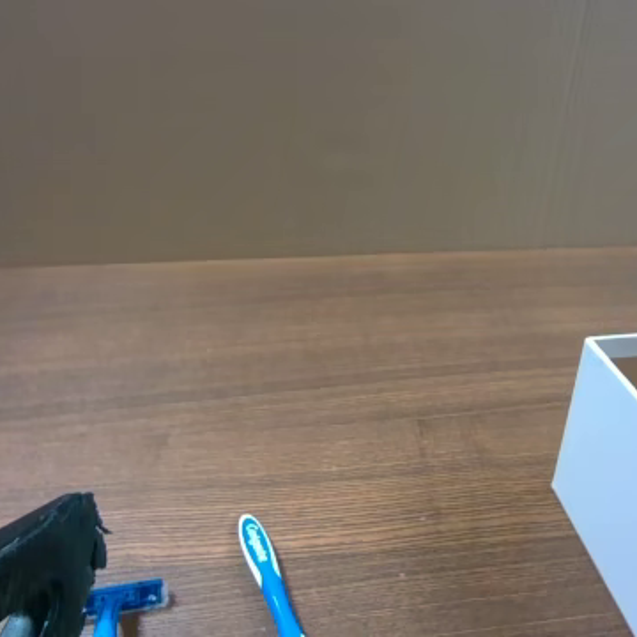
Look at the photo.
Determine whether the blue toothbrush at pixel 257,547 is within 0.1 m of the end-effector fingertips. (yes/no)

no

